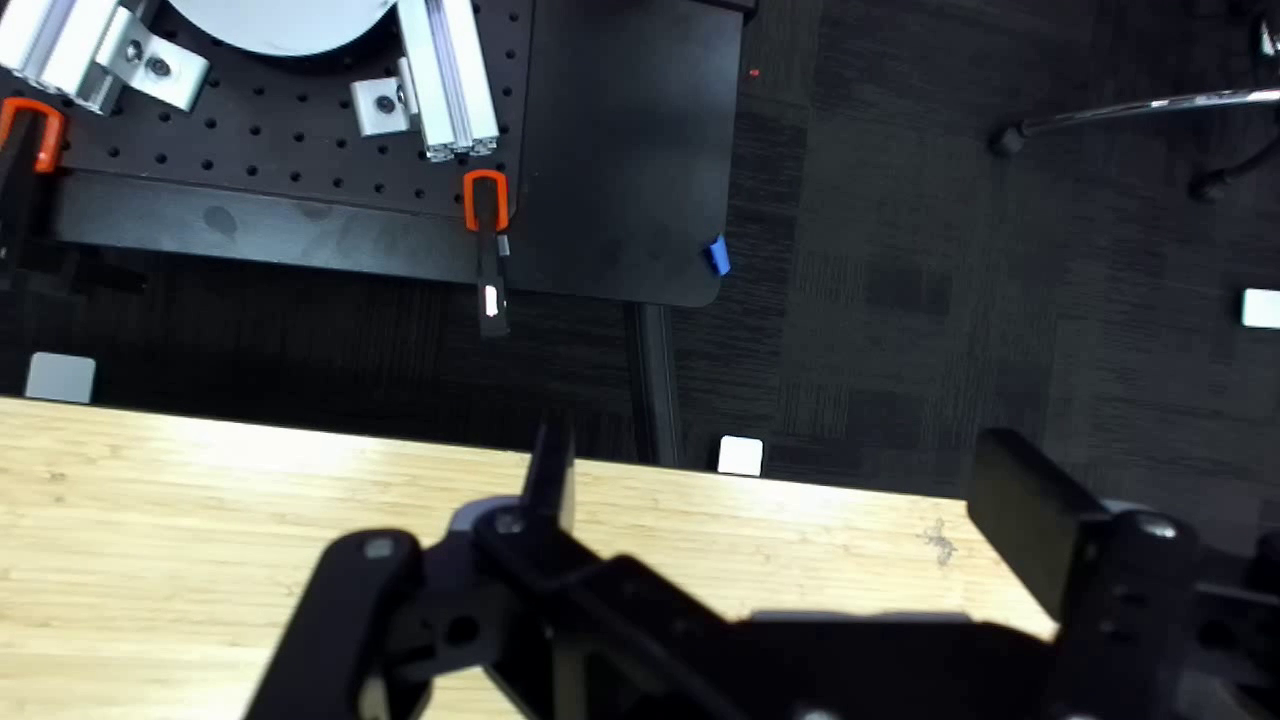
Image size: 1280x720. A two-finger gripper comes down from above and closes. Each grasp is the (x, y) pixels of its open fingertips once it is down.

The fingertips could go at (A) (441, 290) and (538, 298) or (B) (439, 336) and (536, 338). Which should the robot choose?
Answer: A

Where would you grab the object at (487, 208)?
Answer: [[461, 254], [515, 255]]

